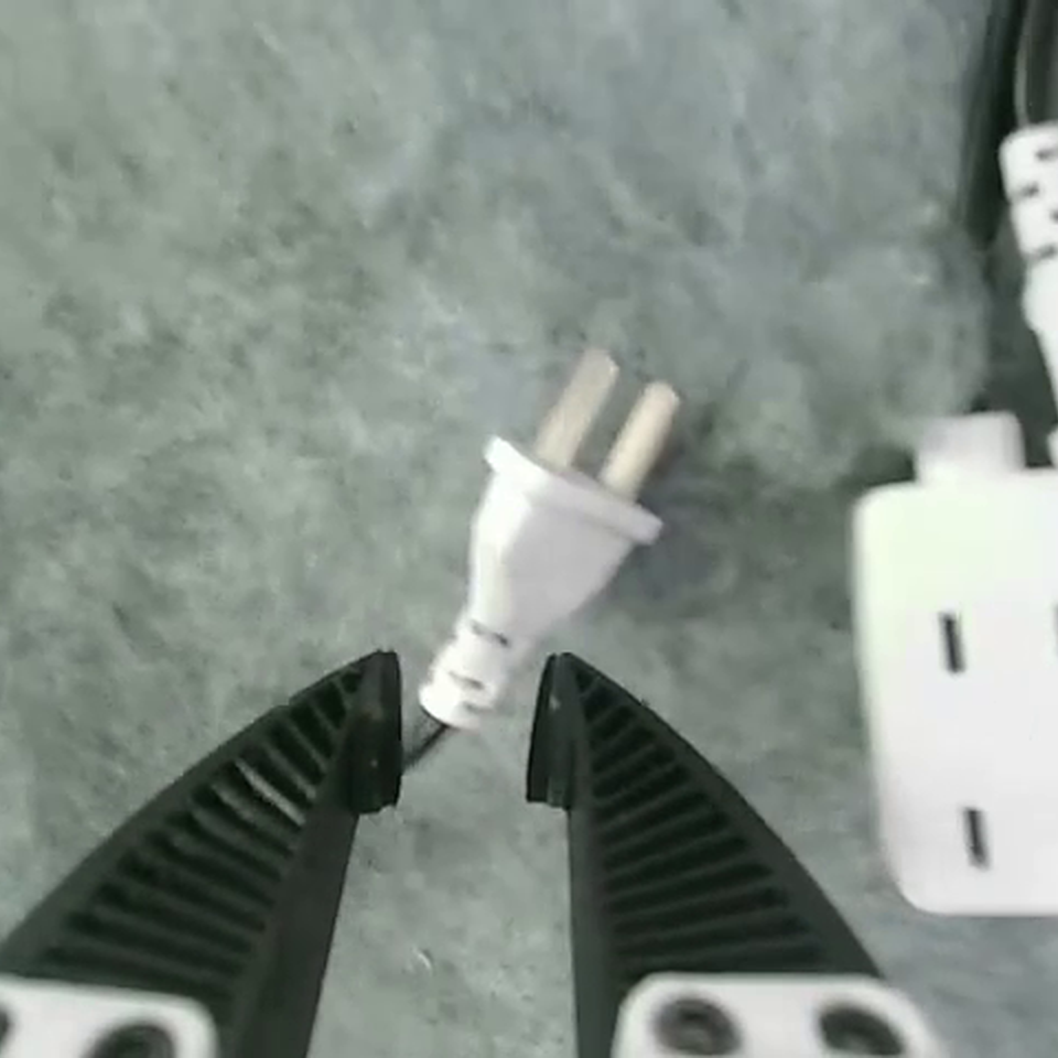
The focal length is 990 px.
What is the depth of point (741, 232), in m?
0.128
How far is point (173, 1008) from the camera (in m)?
0.077
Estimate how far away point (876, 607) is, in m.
0.117
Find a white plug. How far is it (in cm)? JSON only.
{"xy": [556, 530], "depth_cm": 12.9}
